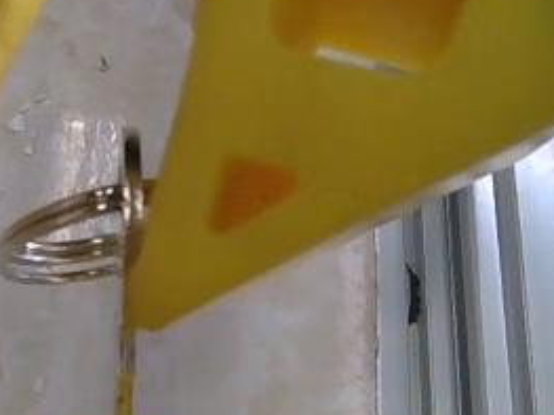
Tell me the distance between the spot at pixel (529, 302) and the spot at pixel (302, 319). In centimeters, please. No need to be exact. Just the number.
9
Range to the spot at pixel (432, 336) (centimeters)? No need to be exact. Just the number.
32
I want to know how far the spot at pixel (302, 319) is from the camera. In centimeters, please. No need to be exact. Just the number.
31
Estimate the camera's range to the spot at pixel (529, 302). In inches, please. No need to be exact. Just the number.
13
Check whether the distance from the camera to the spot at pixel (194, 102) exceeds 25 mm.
yes
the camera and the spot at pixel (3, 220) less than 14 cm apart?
no
